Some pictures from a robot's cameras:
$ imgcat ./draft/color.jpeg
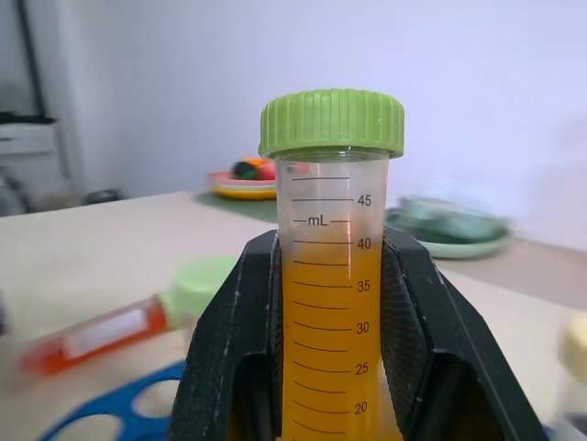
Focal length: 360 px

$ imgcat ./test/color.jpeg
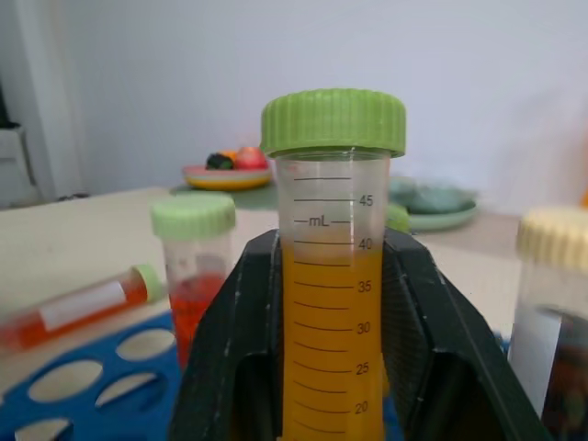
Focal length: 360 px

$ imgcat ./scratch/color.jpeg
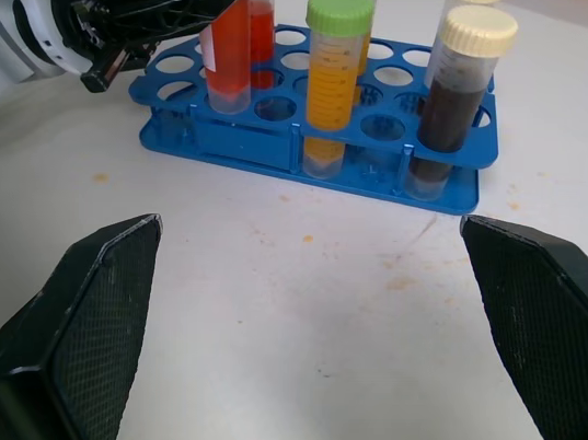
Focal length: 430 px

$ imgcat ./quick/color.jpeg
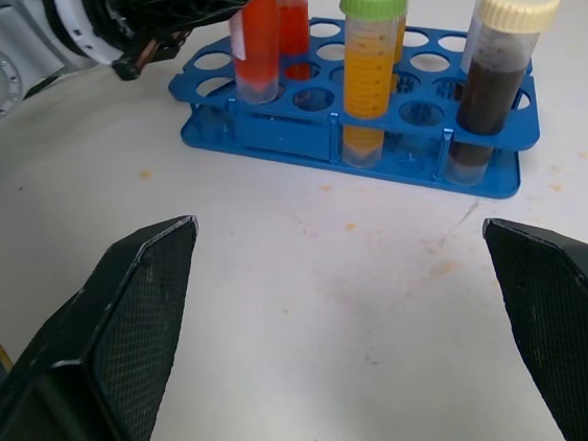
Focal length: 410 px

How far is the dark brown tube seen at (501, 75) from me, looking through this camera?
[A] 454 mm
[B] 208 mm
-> B
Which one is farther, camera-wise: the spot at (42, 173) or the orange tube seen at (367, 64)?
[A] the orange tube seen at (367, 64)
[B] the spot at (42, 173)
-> B
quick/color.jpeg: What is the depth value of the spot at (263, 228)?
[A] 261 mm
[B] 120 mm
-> A
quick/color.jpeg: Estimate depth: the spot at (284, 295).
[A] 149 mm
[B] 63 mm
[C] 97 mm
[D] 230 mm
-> D
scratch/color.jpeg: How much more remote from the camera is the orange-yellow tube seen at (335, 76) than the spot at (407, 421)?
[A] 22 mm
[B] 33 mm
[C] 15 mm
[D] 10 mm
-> B
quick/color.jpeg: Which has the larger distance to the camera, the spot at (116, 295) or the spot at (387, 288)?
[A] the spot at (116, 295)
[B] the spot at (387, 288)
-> B
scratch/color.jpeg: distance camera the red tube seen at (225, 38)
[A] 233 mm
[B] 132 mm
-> A
